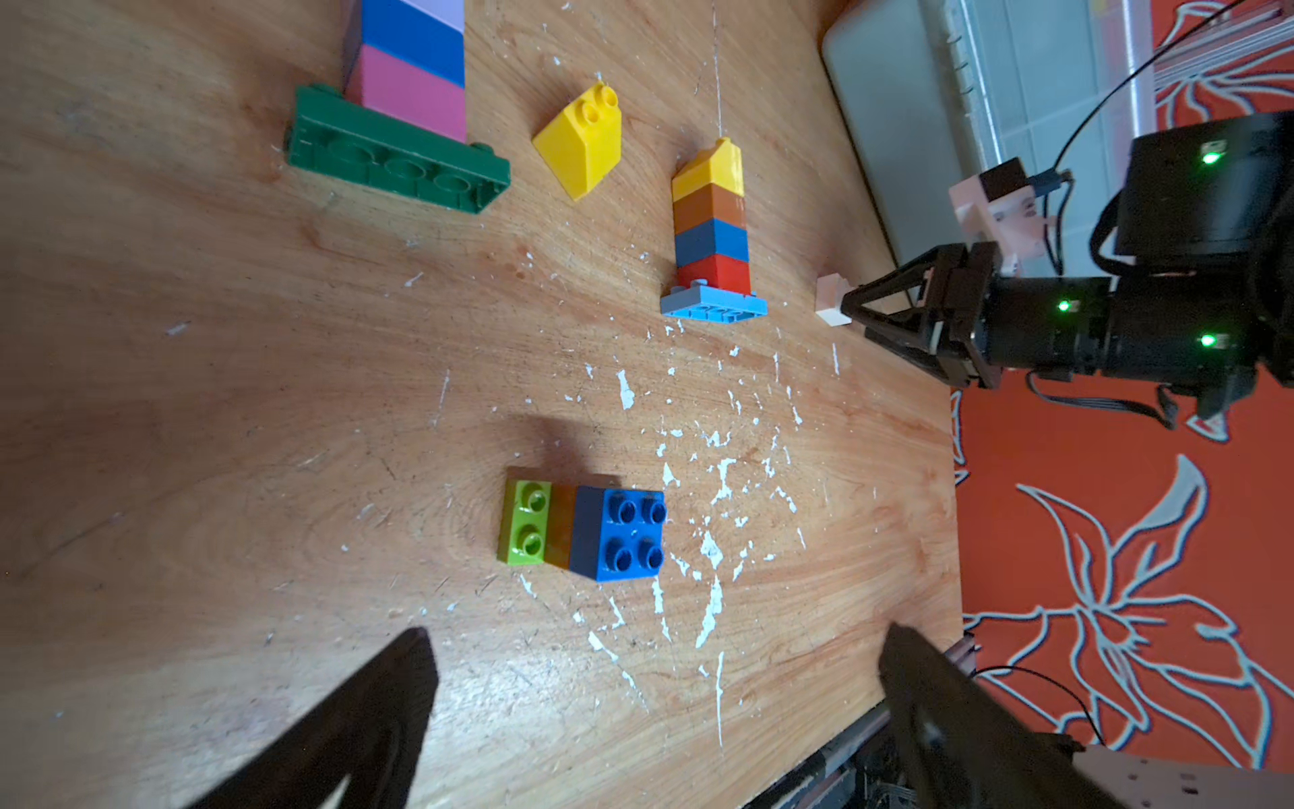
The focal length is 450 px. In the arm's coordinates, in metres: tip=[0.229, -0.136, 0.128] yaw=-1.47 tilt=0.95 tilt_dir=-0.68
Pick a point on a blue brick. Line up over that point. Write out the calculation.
Blue brick: at (617, 549)
Going straight down, the gripper lands at: (449, 564)
Offset right in the image ≈ 0.040 m
Offset up in the image ≈ 0.007 m
Image right, in the arm's axes = (cos(yaw), sin(yaw)) = (cos(-1.47), sin(-1.47)) = (0.101, -0.995)
Image up, in the arm's axes = (-sin(yaw), cos(yaw)) = (0.995, 0.101)
Move = offset right * image right + offset up * image up = 0.040 * (0.101, -0.995) + 0.007 * (0.995, 0.101) = (0.011, -0.039) m
Target = tip + move = (0.229, -0.136) + (0.011, -0.039) = (0.240, -0.175) m
Length of the move = sqrt(0.011^2 + (-0.039)^2) = 0.041 m
Lined up already (within 0.02 m)? 0.041 >= 0.02, so no
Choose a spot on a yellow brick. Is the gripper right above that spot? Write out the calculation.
Yellow brick: at (577, 144)
Going straight down, the gripper lands at: (449, 564)
Offset right in the image ≈ 0.034 m
Offset up in the image ≈ 0.167 m
Image right, in the arm's axes = (cos(yaw), sin(yaw)) = (cos(-1.47), sin(-1.47)) = (0.101, -0.995)
Image up, in the arm's axes = (-sin(yaw), cos(yaw)) = (0.995, 0.101)
Move = offset right * image right + offset up * image up = 0.034 * (0.101, -0.995) + 0.167 * (0.995, 0.101) = (0.170, -0.017) m
Target = tip + move = (0.229, -0.136) + (0.170, -0.017) = (0.399, -0.153) m
Length of the move = sqrt(0.170^2 + (-0.017)^2) = 0.171 m
Lined up (within 0.02 m)? 0.171 >= 0.02, so no
